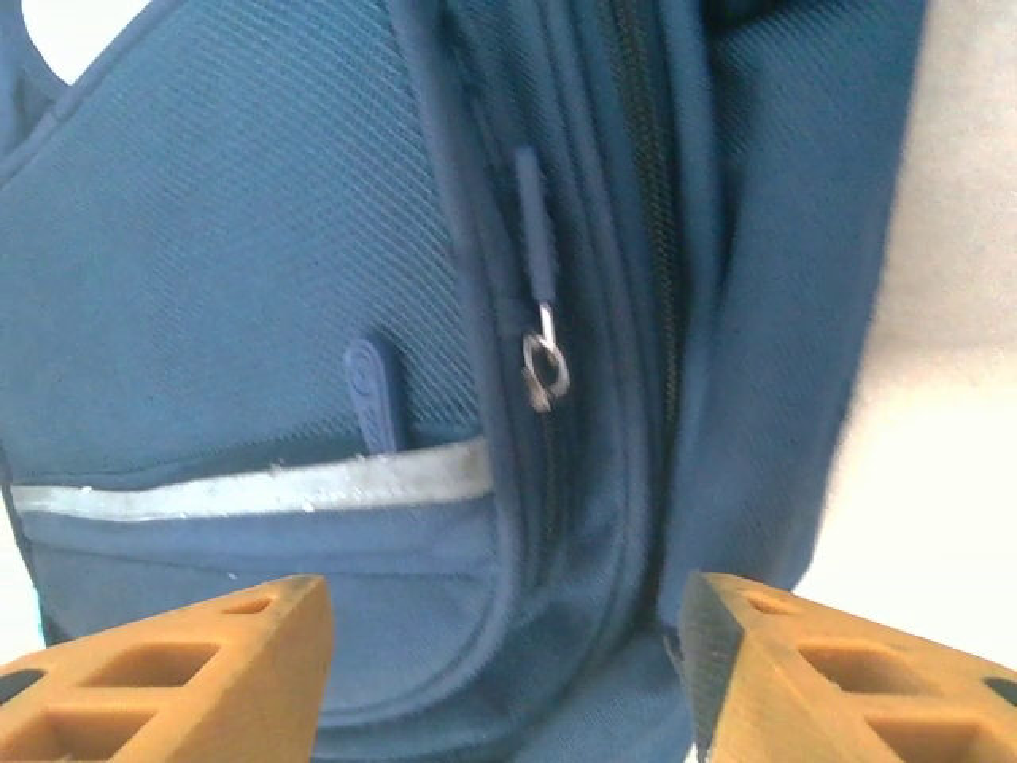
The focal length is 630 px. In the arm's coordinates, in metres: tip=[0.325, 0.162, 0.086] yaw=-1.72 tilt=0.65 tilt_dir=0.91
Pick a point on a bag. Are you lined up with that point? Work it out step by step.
Bag: pixel (453, 309)
Where the gripper would land if lowered straight down: (581, 548)
Error right in the picture ≈ -0.017 m
Error up in the picture ≈ 0.043 m
Picture right, in the arm's axes = (cos(yaw), sin(yaw)) = (cos(-1.72), sin(-1.72)) = (-0.149, -0.989)
Picture up, in the arm's axes = (-sin(yaw), cos(yaw)) = (0.989, -0.149)
Move = error right × picture right + error up × picture up = -0.017 × (-0.149, -0.989) + 0.043 × (0.989, -0.149) = (0.045, 0.010) m
New position = tip + move = (0.325, 0.162) + (0.045, 0.010) = (0.370, 0.172) m
Length of the move = √(0.045² + 0.010²) = 0.046 m
Lined up (within 0.02 m)? 0.046 ≥ 0.02, so no
